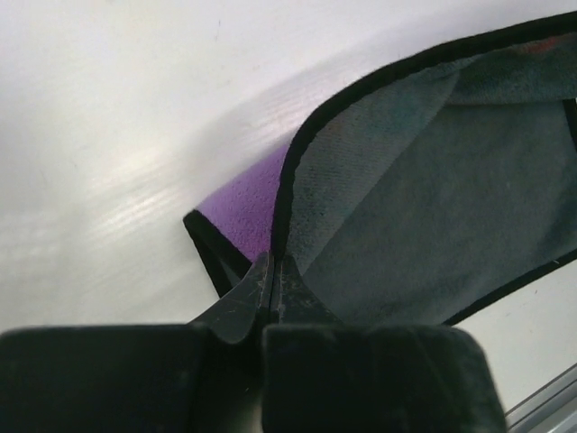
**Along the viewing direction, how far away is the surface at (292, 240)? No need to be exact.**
Maybe 7 in.

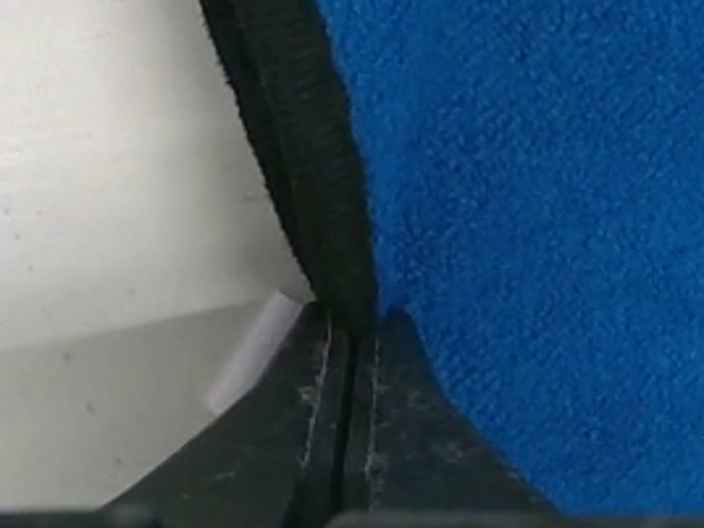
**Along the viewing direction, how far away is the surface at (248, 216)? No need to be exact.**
Maybe 6 in.

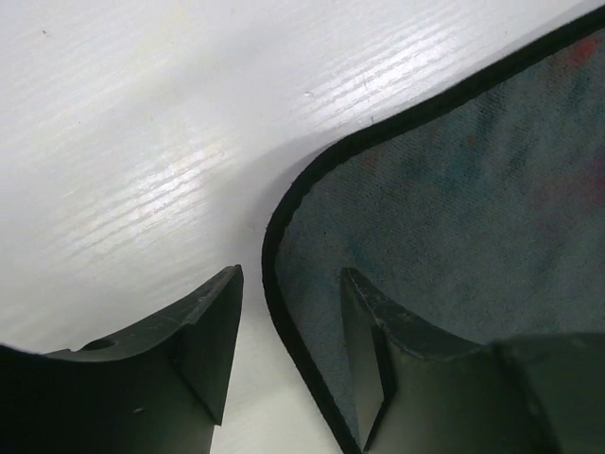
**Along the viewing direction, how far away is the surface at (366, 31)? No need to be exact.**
Maybe 7 in.

